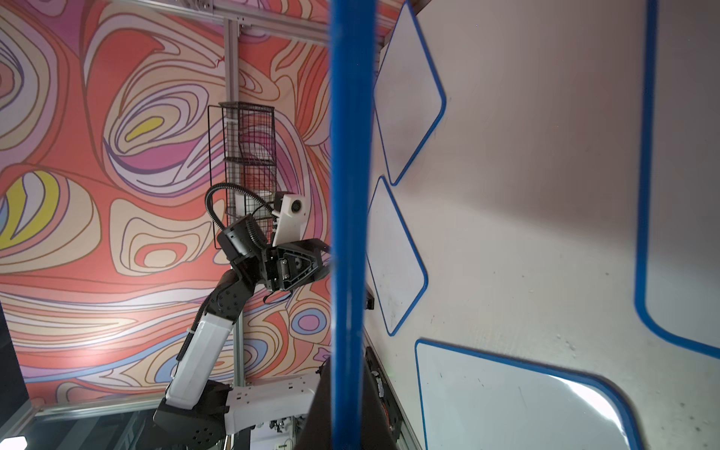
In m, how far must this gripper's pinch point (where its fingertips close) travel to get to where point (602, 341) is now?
0.230

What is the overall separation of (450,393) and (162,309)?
772 millimetres

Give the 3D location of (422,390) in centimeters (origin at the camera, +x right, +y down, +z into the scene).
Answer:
(13.1, 27.0, 44.2)

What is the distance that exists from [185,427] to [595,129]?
2.197 feet

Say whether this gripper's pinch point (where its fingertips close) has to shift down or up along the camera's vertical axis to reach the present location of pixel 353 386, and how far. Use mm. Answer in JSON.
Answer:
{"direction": "up", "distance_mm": 17}

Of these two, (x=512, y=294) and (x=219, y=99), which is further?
(x=219, y=99)

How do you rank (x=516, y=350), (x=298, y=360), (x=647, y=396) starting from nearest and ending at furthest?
(x=647, y=396) < (x=516, y=350) < (x=298, y=360)

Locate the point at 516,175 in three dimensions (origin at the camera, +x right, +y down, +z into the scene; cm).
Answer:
(18.5, -5.1, 27.8)

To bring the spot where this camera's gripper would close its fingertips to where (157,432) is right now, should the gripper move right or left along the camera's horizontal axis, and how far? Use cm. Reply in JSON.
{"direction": "left", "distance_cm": 31.9}

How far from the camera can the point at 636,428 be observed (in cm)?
18.0

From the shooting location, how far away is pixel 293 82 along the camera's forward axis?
686 mm

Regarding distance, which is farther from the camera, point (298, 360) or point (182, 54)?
point (298, 360)

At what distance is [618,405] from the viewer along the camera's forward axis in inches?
7.47

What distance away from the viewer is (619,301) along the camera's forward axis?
0.625ft

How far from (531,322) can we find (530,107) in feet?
0.678

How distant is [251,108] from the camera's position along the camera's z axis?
0.640 m

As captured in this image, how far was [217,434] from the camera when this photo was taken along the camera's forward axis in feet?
1.492

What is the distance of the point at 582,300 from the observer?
0.700 feet

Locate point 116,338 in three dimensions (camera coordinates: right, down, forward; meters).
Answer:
(-0.657, 0.302, 0.715)

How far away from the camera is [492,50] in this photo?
31.3 centimetres

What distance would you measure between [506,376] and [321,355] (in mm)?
763

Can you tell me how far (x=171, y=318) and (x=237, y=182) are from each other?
0.428 meters

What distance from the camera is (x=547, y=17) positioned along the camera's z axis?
9.77 inches

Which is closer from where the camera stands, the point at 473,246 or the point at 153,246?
the point at 473,246

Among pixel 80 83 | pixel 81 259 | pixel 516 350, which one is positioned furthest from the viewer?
pixel 81 259

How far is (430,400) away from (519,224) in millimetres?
315

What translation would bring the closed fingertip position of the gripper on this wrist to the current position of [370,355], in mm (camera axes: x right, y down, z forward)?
(59, 280, 588)
